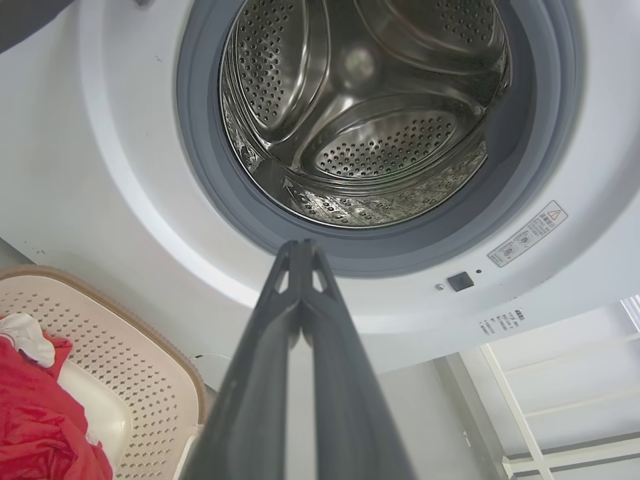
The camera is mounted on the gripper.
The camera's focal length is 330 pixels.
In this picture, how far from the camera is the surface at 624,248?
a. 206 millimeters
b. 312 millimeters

b

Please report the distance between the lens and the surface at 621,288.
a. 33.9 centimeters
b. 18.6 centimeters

a

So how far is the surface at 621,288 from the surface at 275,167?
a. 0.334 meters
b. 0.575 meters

b

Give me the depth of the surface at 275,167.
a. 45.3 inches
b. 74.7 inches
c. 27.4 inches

c

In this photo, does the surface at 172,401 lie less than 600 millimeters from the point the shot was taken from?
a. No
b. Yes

b

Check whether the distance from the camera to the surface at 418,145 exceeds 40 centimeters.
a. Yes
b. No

a

